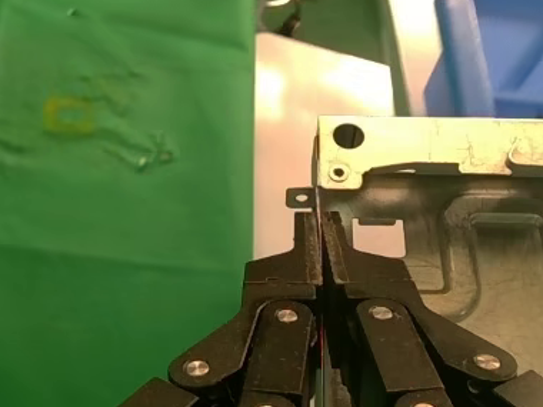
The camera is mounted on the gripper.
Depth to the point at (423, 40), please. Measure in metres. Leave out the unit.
0.418
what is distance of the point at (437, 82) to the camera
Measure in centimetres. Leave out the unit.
37.9
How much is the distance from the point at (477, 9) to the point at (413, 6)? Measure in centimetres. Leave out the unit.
7.7
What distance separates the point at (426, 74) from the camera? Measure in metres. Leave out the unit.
0.402
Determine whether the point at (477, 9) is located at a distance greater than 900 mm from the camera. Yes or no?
no
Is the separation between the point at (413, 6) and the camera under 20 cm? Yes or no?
no
